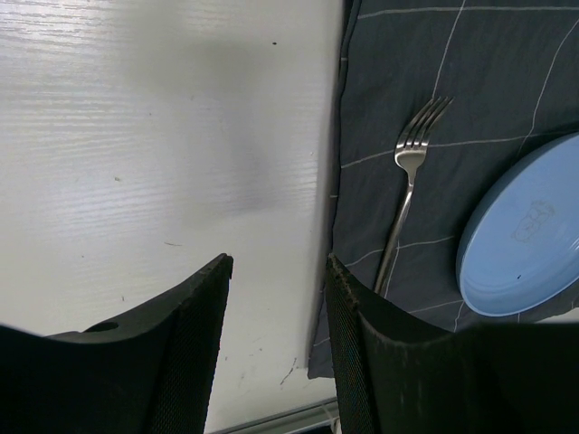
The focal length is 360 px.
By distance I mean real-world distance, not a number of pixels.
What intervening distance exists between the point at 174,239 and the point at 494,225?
0.279 meters

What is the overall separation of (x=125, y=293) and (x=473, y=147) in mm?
278

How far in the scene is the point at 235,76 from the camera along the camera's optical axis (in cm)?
19.5

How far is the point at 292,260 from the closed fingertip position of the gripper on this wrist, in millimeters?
130

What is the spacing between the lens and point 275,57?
0.645 ft

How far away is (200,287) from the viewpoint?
10.6cm

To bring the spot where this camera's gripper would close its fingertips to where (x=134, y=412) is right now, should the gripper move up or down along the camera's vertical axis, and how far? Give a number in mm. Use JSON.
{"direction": "down", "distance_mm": 19}

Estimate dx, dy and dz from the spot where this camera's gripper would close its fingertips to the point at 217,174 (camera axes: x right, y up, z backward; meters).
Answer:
(-0.039, 0.045, -0.073)

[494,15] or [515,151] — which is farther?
[515,151]

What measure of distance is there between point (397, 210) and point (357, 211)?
3.7cm

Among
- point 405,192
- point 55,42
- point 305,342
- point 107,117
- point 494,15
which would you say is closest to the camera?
point 55,42

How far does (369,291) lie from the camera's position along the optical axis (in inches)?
3.99

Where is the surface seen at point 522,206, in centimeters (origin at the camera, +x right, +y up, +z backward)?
(21.4, 1.3, -32.3)

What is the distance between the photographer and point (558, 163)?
12.00 inches

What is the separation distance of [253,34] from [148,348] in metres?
0.172

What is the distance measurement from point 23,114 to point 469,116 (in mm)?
275

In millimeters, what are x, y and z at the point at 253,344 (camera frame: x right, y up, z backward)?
(-32, -110, -316)

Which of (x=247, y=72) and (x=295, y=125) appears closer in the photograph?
(x=247, y=72)

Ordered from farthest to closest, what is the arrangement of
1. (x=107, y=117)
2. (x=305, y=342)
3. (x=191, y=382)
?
(x=305, y=342) → (x=107, y=117) → (x=191, y=382)

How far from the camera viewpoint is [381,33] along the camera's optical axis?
0.654 ft

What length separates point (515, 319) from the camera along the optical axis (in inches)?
16.62

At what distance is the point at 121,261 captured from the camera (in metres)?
0.233

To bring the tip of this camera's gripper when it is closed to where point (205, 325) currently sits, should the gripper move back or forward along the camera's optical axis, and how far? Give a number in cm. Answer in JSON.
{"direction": "back", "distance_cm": 4.0}

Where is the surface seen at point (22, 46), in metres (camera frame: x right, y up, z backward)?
(-0.122, 0.079, -0.160)

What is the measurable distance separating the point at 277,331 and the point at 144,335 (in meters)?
0.262

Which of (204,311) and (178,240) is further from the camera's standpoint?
(178,240)

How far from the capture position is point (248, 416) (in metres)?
0.377
